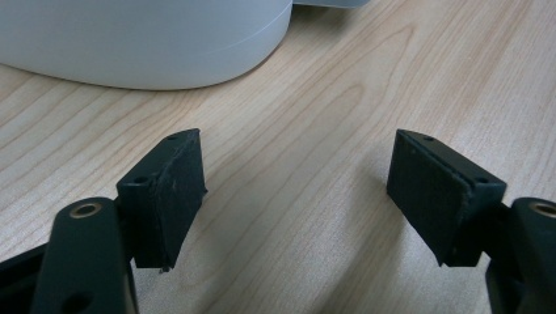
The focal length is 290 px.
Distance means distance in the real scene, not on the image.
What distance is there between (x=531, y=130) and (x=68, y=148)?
18.7 cm

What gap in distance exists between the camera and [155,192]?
0.211 feet

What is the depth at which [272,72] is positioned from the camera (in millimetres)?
128

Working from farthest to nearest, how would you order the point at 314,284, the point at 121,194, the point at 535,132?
the point at 535,132
the point at 314,284
the point at 121,194

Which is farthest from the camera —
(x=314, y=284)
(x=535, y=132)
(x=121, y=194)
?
(x=535, y=132)

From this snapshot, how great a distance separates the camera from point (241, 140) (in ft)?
0.37

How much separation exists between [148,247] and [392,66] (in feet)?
0.40

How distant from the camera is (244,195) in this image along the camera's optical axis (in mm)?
104

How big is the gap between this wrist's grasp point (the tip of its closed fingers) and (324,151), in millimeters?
14

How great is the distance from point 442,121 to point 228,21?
94 mm

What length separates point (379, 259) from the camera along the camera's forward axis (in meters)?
0.10

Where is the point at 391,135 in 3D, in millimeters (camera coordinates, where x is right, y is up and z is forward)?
(46, 9, 115)

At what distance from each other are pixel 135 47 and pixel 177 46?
15 mm

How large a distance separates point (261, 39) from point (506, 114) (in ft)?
0.35

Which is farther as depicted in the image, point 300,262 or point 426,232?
point 300,262

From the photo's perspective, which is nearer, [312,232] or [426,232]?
[426,232]

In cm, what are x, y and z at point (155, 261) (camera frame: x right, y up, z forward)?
(-3.0, -2.5, 6.9)

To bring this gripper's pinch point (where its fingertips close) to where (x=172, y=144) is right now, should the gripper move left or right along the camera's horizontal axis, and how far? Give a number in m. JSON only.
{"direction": "left", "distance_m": 0.035}

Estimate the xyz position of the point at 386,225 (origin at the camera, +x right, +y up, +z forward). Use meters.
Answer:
(0.038, -0.024, 0.100)

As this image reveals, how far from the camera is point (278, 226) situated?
0.10 metres

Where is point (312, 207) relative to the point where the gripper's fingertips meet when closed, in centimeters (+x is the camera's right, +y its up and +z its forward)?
(0.8, -2.3, -0.6)

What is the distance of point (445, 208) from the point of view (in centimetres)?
6.7

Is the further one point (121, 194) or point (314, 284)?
point (314, 284)

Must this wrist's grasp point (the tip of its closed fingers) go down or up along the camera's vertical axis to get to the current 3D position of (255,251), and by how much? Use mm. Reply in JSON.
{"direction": "down", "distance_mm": 36}

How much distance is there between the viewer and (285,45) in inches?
5.33

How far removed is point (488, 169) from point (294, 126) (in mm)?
77

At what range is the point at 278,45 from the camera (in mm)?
135
